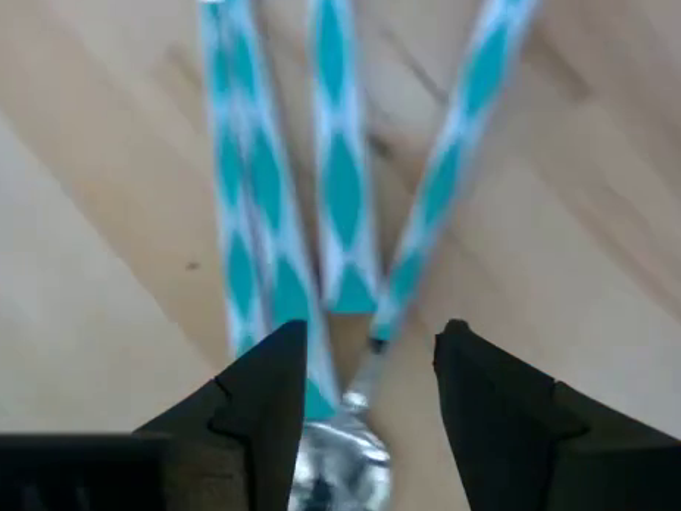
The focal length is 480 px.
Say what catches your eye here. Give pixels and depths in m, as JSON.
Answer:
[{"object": "shiny spoon bowl", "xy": [341, 467], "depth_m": 0.138}]

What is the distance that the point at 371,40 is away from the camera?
4.95 inches

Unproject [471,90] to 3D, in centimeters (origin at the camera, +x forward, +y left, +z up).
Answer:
(12.0, -3.3, 4.1)

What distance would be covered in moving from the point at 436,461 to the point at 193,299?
0.09m

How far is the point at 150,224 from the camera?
0.460 feet

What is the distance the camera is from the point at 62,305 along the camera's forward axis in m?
0.15

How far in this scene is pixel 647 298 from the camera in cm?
12.7

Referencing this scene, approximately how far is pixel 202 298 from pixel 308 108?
0.06 metres

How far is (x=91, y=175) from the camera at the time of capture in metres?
0.14

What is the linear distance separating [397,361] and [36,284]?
4.55 inches

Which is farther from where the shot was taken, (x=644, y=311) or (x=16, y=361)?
(x=16, y=361)

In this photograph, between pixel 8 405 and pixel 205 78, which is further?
pixel 8 405

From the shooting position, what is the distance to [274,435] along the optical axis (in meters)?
0.07

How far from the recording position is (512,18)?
116mm

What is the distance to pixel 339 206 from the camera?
124 mm

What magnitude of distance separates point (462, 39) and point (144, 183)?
0.10 metres

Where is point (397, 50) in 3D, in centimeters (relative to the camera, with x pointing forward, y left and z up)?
(12.6, -1.5, 5.3)
